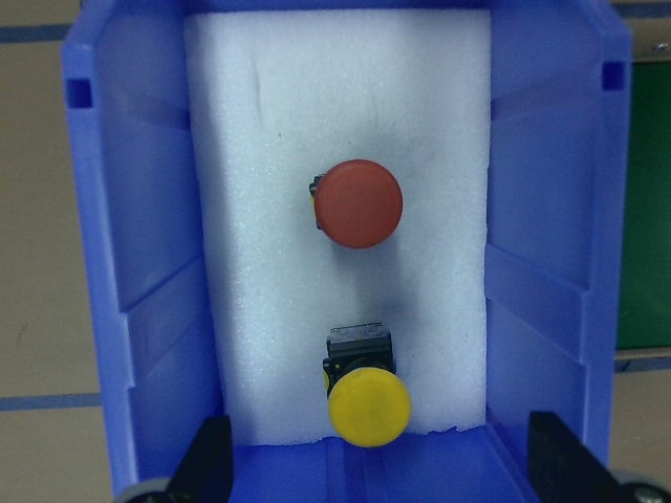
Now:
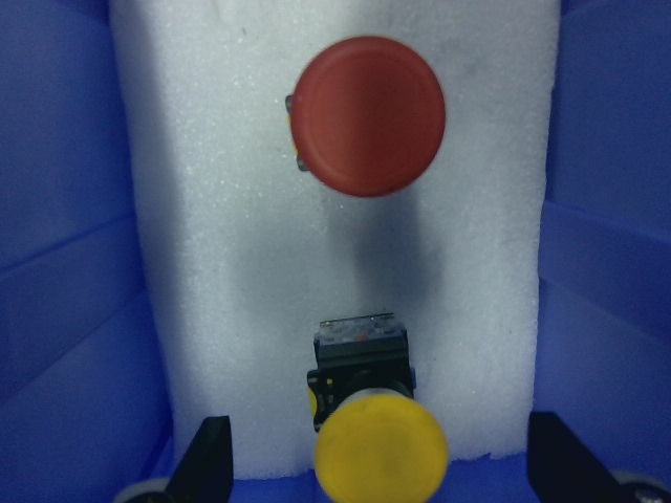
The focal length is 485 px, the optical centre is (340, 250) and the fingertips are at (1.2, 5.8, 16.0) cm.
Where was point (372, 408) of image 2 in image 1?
[364, 376]
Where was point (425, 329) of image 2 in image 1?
[405, 334]
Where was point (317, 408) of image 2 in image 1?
[329, 384]
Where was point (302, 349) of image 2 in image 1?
[318, 348]
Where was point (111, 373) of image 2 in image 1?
[190, 363]
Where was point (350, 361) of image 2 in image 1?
[351, 352]
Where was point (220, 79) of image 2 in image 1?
[263, 165]
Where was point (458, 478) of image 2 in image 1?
[432, 444]
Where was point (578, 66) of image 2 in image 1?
[502, 154]
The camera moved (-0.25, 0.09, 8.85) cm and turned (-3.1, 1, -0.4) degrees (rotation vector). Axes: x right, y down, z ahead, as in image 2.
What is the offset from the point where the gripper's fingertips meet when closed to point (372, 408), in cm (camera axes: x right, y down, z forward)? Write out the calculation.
Same point in image 1: (364, 376)
Lens distortion: small
With the camera's turn undone = (364, 376) rotated by (3.1, -1, 0.4) degrees = (354, 348)
Parallax in y = 348 - 408 = -60 px
Pixels from centre = 348 - 250 = 98 px
Depth = (focal length · move down - pixels from centre · move ahead) / parallax = (485 · 0.09 - 98 · 8.85) / (-60) = (43.65 - 867.3) / (-60) = -823.65 / (-60) = 13.7 cm
Right of the camera = (x - centre x) · depth / focal length = (372 - 340) · 13.7 / 485 = 0.9 cm
Down from the camera = (y - centre y) · depth / focal length = (408 - 250) · 13.7 / 485 = 4.5 cm
From the fingertips = (right, down, depth) - fingertips = (0.9, 4.5, 13.7) - (1.2, 5.8, 16.0) = (-0.3, -1.3, -2.3) cm
Between the fingers? maybe
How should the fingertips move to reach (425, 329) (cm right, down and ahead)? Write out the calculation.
Same point in image 1: (405, 334)
Lens distortion: small
With the camera's turn undone = (405, 334) rotated by (3.1, -1, 0.4) degrees = (395, 307)
Parallax in x = 395 - 425 = -30 px
Pixels from centre = 395 - 340 = 55 px
Depth = (focal length · move right - pixels from centre · move ahead) / parallax = (485 · (-0.25) - 55 · 8.85) / (-30) = (-121.25 - 486.75) / (-30) = -608 / (-30) = 20.3 cm
Right of the camera = (x - centre x) · depth / focal length = (425 - 340) · 20.3 / 485 = 3.6 cm
Down from the camera = (y - centre y) · depth / focal length = (329 - 250) · 20.3 / 485 = 3.3 cm
From the fingertips = (right, down, depth) - fingertips = (3.6, 3.3, 20.3) - (1.2, 5.8, 16.0) = (2.4, -2.5, 4.3) cm
Between the fingers? no
